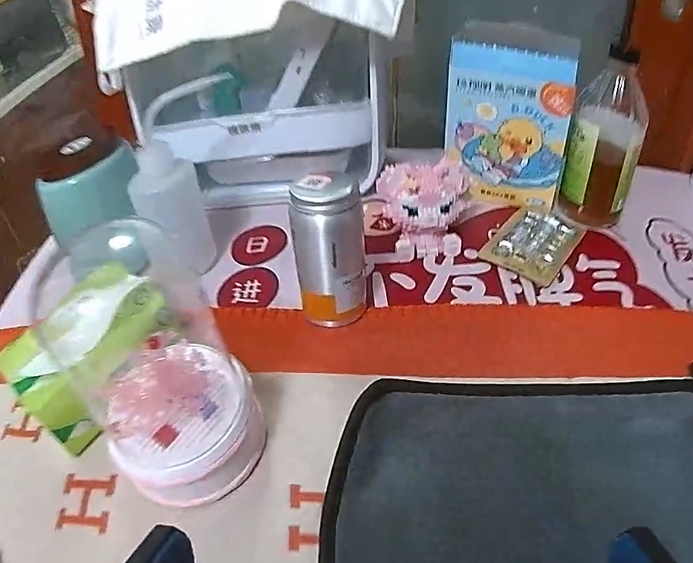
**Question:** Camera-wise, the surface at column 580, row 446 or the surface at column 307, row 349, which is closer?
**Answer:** the surface at column 580, row 446

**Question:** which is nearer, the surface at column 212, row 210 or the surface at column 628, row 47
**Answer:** the surface at column 628, row 47

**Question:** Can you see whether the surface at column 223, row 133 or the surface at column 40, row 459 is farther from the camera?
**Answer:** the surface at column 223, row 133

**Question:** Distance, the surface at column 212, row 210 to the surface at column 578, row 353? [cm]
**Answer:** 40.6 cm

